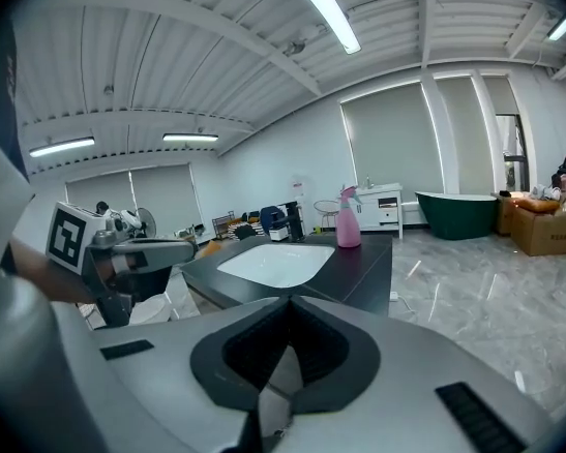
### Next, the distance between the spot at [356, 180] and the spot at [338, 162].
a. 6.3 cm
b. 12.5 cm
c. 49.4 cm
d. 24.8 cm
c

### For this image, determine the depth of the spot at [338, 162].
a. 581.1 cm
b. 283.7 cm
b

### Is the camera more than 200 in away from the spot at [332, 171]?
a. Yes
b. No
b

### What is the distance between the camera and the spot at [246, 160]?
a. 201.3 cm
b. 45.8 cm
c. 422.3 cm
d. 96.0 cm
c

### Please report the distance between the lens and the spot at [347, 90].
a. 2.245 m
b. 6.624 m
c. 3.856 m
a

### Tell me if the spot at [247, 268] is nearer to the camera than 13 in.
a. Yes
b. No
b

